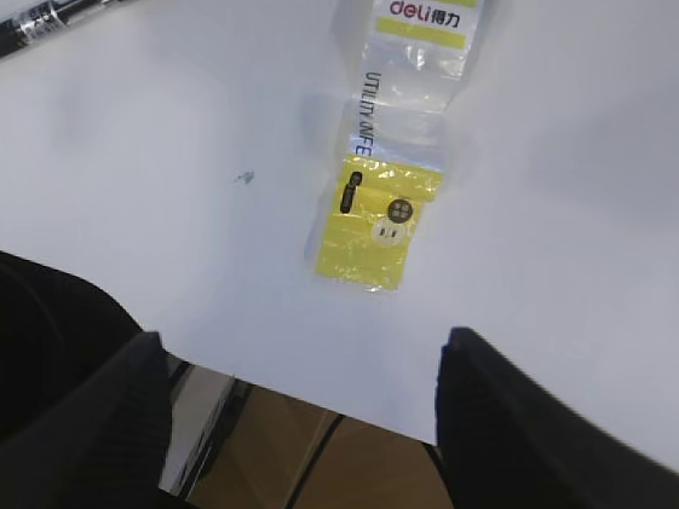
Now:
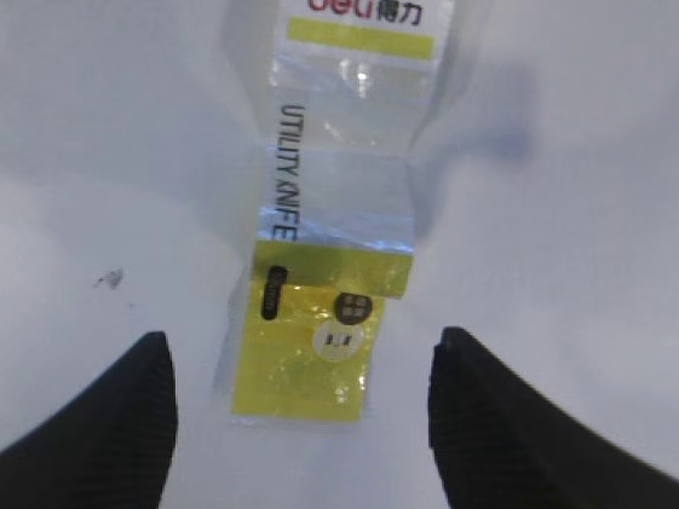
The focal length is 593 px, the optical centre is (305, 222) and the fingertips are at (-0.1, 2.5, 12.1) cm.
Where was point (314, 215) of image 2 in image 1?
[382, 143]
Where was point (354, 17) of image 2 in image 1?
[417, 19]
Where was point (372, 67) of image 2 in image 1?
[426, 51]
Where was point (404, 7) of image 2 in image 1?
[449, 16]
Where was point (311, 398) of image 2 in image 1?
[366, 270]
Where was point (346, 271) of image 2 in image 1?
[400, 180]
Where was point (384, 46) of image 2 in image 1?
[434, 39]
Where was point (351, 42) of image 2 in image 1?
[414, 35]
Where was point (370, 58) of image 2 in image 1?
[425, 46]
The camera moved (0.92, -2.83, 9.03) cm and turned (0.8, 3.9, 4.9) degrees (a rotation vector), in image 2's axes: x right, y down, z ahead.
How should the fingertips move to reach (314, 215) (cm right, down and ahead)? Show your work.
Same point in image 1: (382, 143)
Lens distortion: small
Corrected for the turn = (382, 143) rotated by (-0.8, -3.9, -4.9) degrees = (335, 147)
Shift in y = 147 - 215 = -68 px
Pixels from centre = 147 - 222 = -75 px
Depth = (focal length × move down - pixels from centre × move ahead) / shift = (593 × (-2.83) - (-75) × 9.03) / (-68) = (-1678.19 - (-677.25)) / (-68) = -1000.94 / (-68) = 14.7 cm
Right of the camera = (x - centre x) × depth / focal length = (314 - 305) × 14.7 / 593 = 0.2 cm
Down from the camera = (y - centre y) × depth / focal length = (215 - 222) × 14.7 / 593 = -0.2 cm
Offset = (right, down, depth) - fingertips = (0.2, -0.2, 14.7) - (-0.1, 2.5, 12.1) = (0.3, -2.7, 2.6) cm
Between the fingers? no
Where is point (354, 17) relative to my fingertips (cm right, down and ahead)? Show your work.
Same point in image 1: (417, 19)
Lens distortion: small
Corrected for the turn = (417, 19) rotated by (-0.8, -3.9, -4.9) degrees = (358, 23)
Shift in y = 23 - 17 = 6 px, too small to triangulate
Depth by eye ≈ 13.5 cm
Right of the camera = (x - centre x) × depth / focal length = (354 - 305) × 13.5 / 593 = 1.1 cm
Down from the camera = (y - centre y) × depth / focal length = (17 - 222) × 13.5 / 593 = -4.7 cm
Offset = (right, down, depth) - fingertips = (1.1, -4.7, 13.5) - (-0.1, 2.5, 12.1) = (1.2, -7.2, 1.4) cm
Between the fingers? no
